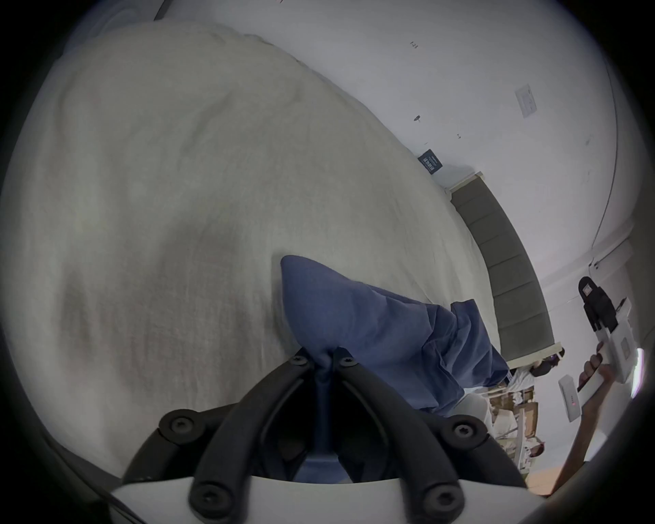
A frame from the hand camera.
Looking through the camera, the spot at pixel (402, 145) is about 82.1 centimeters away.
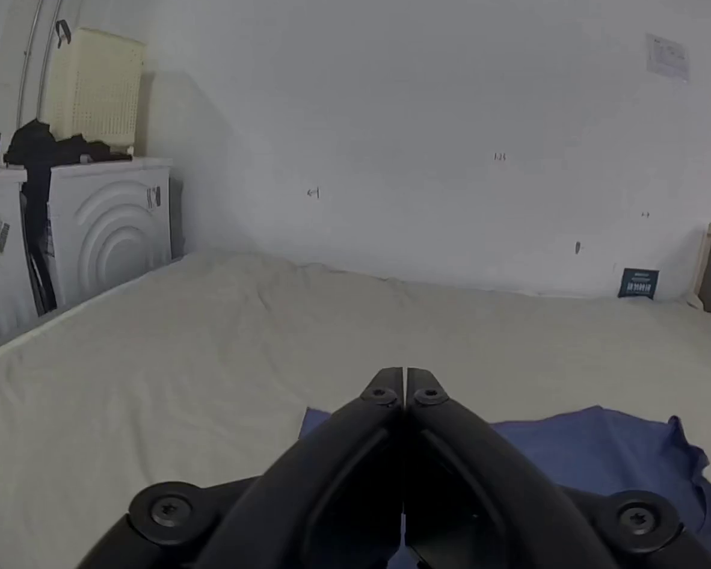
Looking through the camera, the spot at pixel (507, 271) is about 114.2 centimeters away.
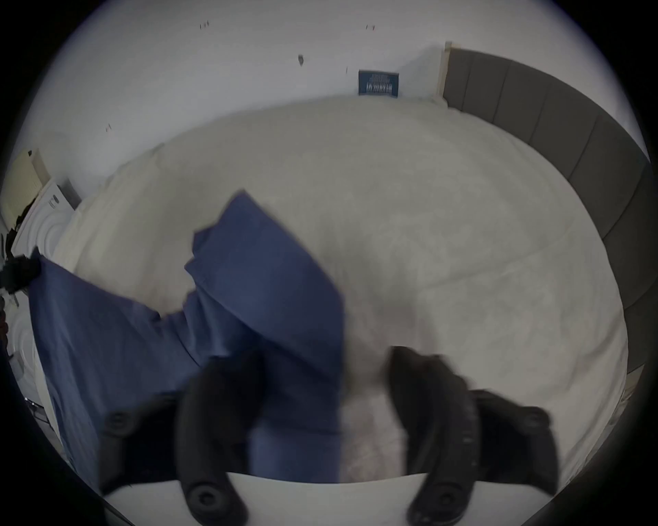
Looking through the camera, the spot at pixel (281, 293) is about 11.5 centimeters away.
